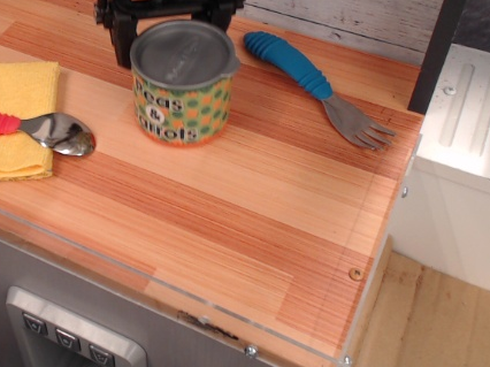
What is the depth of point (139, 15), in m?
0.453
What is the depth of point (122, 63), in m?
0.472
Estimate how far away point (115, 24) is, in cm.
44.2
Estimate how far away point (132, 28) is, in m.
0.447
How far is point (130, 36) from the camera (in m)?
0.452
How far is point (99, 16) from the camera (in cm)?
44.5
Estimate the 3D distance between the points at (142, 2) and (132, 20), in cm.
1.7
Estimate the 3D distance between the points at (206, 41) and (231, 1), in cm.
4.0
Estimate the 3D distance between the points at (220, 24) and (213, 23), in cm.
0.5
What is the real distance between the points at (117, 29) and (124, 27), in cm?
0.5
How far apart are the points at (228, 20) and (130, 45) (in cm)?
6.7
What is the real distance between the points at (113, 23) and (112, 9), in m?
0.009
